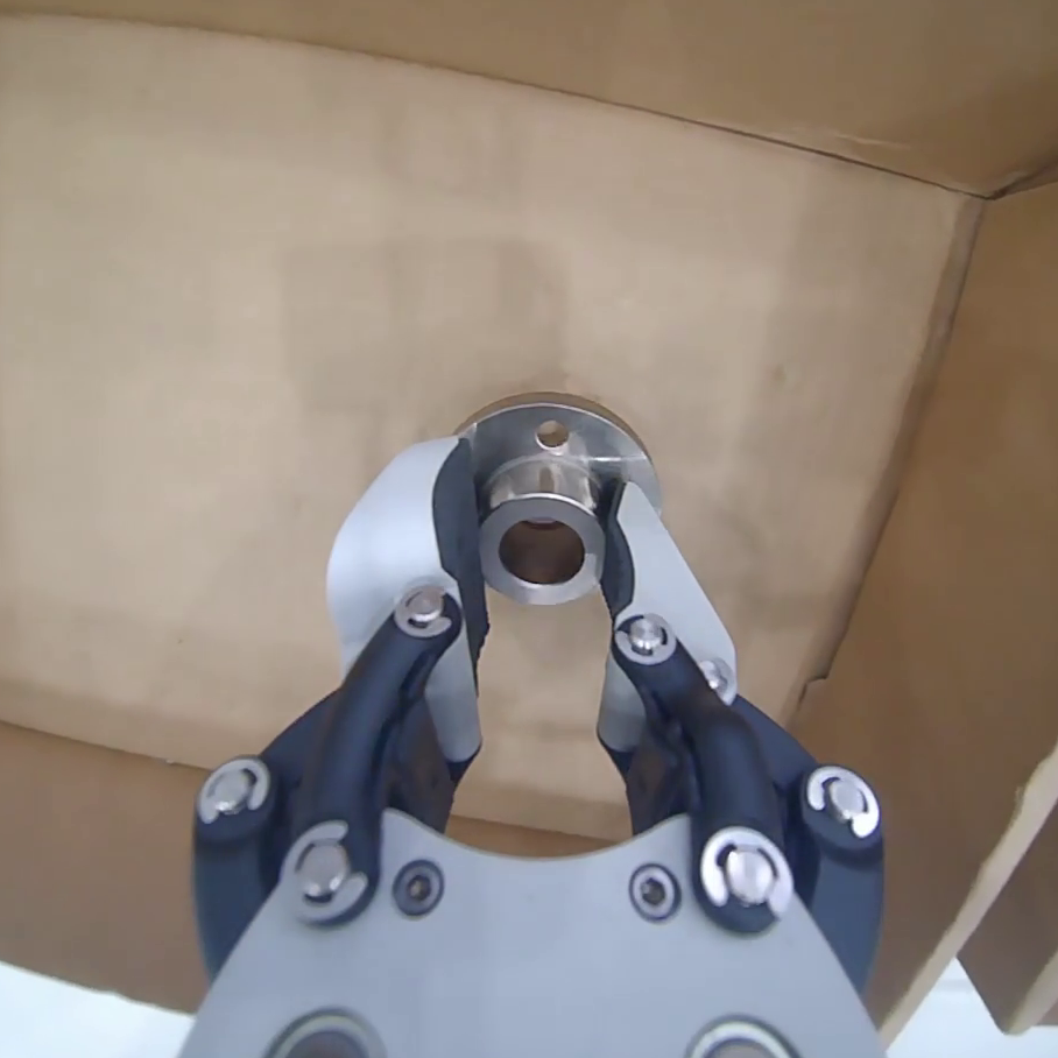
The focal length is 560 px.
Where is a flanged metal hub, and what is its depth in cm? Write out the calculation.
Pixel: (534, 551)
Opposite edges: (549, 394), (581, 595)
Size in pixels = √((581 - 549)² + (595 - 394)²) = 204 px
Physical size ≈ 4.8 cm
Depth = focal length × physical size / size in pixels = 560 × 4.8 / 204 = 13.2 cm
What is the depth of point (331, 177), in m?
0.125
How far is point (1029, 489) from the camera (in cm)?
10.4
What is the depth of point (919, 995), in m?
0.107
